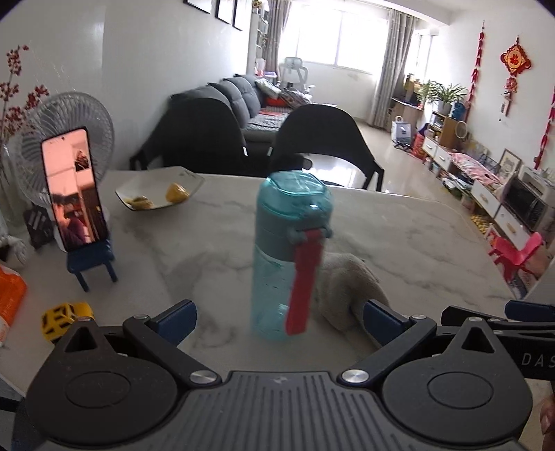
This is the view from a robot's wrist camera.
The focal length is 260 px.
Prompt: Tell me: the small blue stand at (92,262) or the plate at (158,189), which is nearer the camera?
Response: the small blue stand

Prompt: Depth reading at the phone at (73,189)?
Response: 24.7 cm

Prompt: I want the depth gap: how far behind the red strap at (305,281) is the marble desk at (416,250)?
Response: 22.9 cm

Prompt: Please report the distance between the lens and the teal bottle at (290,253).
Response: 20.0 cm

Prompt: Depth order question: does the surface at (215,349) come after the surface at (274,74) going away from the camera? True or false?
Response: false

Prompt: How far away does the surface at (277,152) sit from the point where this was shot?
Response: 108.0 cm

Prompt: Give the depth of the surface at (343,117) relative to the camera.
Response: 111.3 cm

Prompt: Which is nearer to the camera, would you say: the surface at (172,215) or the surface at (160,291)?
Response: the surface at (160,291)

